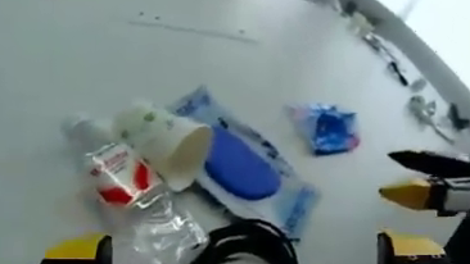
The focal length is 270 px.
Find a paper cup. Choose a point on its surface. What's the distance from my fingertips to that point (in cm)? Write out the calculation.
Where the fingertips would meet: at (231, 228), depth ~ 12.4 cm
Paper cup: at (174, 142), depth ~ 22.3 cm
Forward = object depth - fingertip depth = 22.3 - 12.4 = 9.9 cm
Right of the fingertips ~ -5.0 cm
Down from the fingertips ~ -3.4 cm
Total distance = sqrt(forward**2 + right**2 + down**2) = sqrt(9.9**2 + (-5.0)**2 + (-3.4)**2) = 11.6 cm
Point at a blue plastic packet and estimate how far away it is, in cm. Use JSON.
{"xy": [328, 127], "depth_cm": 45.6}
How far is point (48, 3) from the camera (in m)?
0.383
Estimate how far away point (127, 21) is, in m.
0.446
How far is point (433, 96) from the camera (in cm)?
127.2
